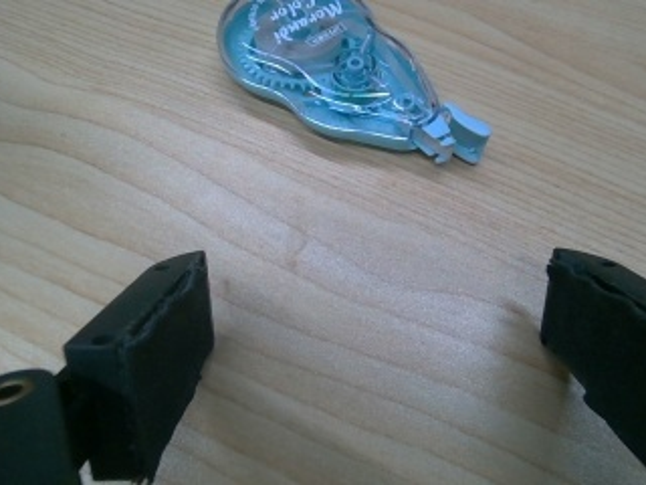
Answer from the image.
Q: What's the distance to the point at x=170, y=283 from the camera position? In centimetres, please. A rough figure will do.
A: 7 cm
Q: Which of the point at x=188, y=372 or the point at x=313, y=332 is the shorter distance from the camera?
A: the point at x=188, y=372
Q: Tell me the distance from the camera to the point at x=384, y=275. In centimetres, please. A rough figure will do.
A: 11 cm
Q: Distance of the point at x=485, y=257 from the lens? In centimetres, please. A rough figure will do.
A: 11 cm
